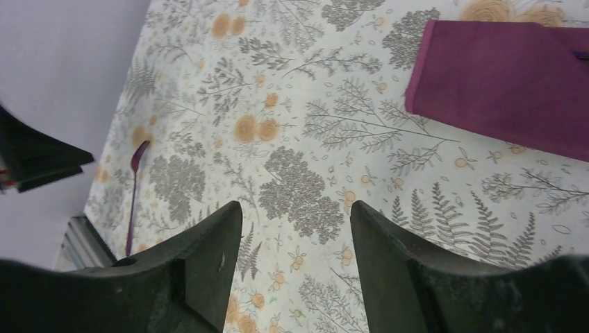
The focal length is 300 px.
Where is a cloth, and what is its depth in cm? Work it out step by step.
Location: (499, 82)
Endpoints: (496, 138), (508, 23)
Size in the image = sqrt((508 - 496)^2 + (138 - 23)^2) = 116 px
Real size: about 9.2 cm
Distance = focal length * real size / size in the image = 300 * 9.2 / 116 = 23.8 cm
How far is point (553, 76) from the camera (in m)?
0.216
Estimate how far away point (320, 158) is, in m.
0.340
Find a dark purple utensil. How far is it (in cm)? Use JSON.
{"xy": [135, 159], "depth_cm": 54.2}
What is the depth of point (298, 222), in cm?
34.8
